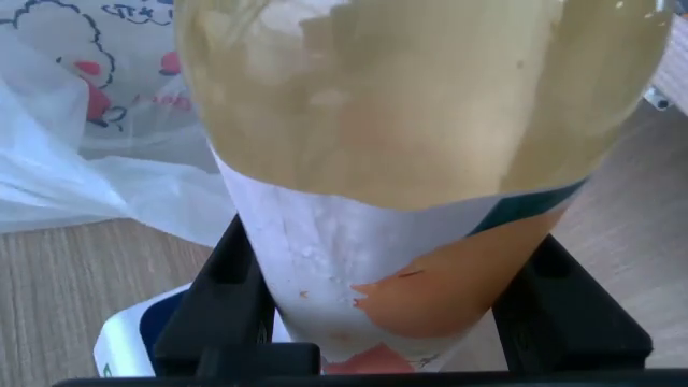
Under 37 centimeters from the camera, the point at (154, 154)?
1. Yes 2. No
1. Yes
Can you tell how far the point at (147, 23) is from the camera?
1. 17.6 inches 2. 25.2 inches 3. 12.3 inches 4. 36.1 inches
3. 12.3 inches
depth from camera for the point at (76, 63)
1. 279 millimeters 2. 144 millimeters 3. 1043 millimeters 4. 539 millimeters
1. 279 millimeters
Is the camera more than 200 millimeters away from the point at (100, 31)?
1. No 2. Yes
2. Yes
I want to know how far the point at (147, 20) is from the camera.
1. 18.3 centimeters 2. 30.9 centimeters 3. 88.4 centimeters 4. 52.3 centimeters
2. 30.9 centimeters
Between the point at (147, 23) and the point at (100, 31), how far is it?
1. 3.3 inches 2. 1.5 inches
2. 1.5 inches
